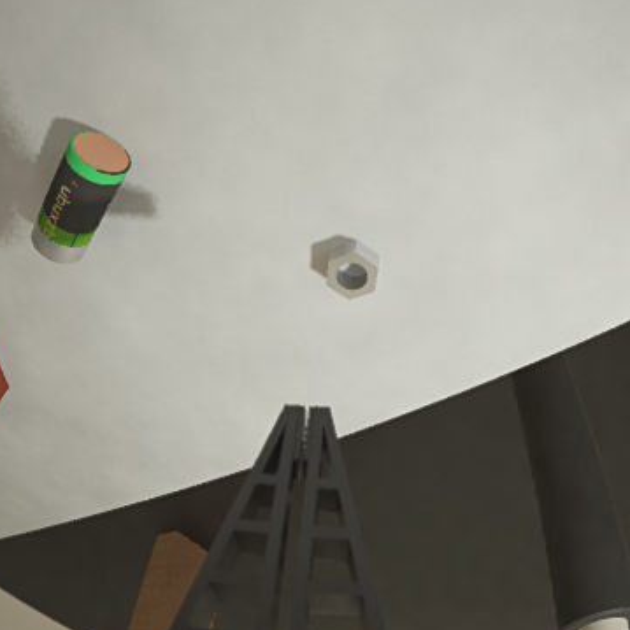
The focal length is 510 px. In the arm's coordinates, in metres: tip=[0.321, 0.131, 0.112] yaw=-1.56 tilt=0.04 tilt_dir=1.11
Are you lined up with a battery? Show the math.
Battery: pixel (79, 195)
Spot straight below the gripper: (335, 261)
Gap right in the picture: about -0.095 m
Gap up in the picture: about 0.032 m
Picture right, in the arm's axes = (cos(yaw), sin(yaw)) = (cos(-1.56), sin(-1.56)) = (0.011, -1.000)
Picture up, in the arm's axes = (-sin(yaw), cos(yaw)) = (1.000, 0.011)
Move = gap right * picture right + gap up * picture up = -0.095 * (0.011, -1.000) + 0.032 * (1.000, 0.011) = (0.031, 0.095) m
New position = tip + move = (0.321, 0.131) + (0.031, 0.095) = (0.352, 0.226) m
Length of the move = sqrt(0.031^2 + 0.095^2) = 0.100 m
Lined up (within 0.02 m)? 0.100 >= 0.02, so no
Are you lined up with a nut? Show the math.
Nut: pixel (348, 281)
Spot straight below the gripper: (335, 261)
Gap right in the picture: about 0.005 m
Gap up in the picture: about -0.012 m
Picture right, in the arm's axes = (cos(yaw), sin(yaw)) = (cos(-1.56), sin(-1.56)) = (0.011, -1.000)
Picture up, in the arm's axes = (-sin(yaw), cos(yaw)) = (1.000, 0.011)
Move = gap right * picture right + gap up * picture up = 0.005 * (0.011, -1.000) + (-0.012) * (1.000, 0.011) = (-0.012, -0.005) m
New position = tip + move = (0.321, 0.131) + (-0.012, -0.005) = (0.309, 0.126) m
Length of the move = sqrt((-0.012)^2 + (-0.005)^2) = 0.013 m
Lined up (within 0.02 m)? 0.013 < 0.02, so yes
